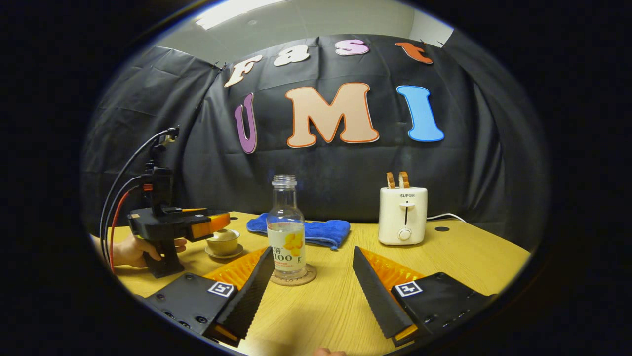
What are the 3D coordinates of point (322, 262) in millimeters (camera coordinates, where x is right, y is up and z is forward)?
(12, -200, 307)

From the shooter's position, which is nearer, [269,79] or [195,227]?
[195,227]

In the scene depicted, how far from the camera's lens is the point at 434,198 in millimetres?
493

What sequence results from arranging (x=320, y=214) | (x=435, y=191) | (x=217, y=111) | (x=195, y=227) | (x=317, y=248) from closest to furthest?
1. (x=195, y=227)
2. (x=317, y=248)
3. (x=435, y=191)
4. (x=320, y=214)
5. (x=217, y=111)

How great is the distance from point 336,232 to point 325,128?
440 mm

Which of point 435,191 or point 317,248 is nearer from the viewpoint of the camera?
point 317,248

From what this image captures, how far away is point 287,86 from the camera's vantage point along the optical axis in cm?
64.0

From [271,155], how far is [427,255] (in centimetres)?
70.8

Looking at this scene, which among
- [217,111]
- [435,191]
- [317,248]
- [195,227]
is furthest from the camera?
[217,111]

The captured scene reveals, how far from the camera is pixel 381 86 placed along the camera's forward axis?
522 millimetres

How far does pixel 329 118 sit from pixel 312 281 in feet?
1.990

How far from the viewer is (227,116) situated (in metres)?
0.753

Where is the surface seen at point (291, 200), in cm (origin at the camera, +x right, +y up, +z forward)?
(-4.1, -3.2, 24.6)

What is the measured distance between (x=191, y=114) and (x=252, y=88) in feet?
1.753

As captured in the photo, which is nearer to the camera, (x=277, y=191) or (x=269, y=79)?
(x=277, y=191)

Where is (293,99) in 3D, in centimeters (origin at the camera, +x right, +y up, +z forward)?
(-10.7, 42.7, 62.9)

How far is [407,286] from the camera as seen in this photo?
61mm

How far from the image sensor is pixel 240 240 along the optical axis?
1.335 feet

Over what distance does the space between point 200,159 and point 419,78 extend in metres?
1.330

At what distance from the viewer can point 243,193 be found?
0.749m

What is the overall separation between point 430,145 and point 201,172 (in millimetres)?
1202

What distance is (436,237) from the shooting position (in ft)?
1.148

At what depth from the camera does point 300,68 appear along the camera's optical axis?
62.8 centimetres
